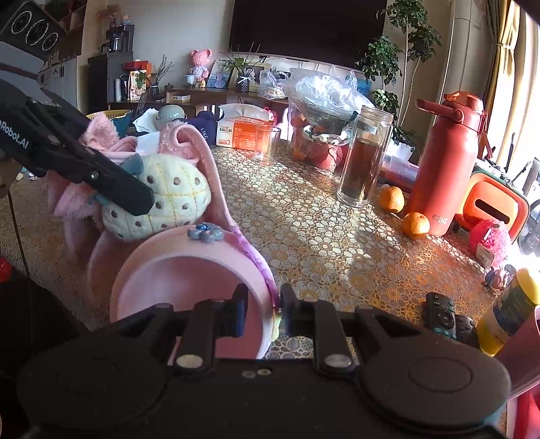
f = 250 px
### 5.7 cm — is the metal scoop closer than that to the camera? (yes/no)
Can't see any metal scoop

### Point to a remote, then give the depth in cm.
column 442, row 316, 22 cm

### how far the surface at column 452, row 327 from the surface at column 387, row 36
186 cm

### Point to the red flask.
column 445, row 169

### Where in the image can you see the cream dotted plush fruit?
column 168, row 199

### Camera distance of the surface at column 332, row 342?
7 cm

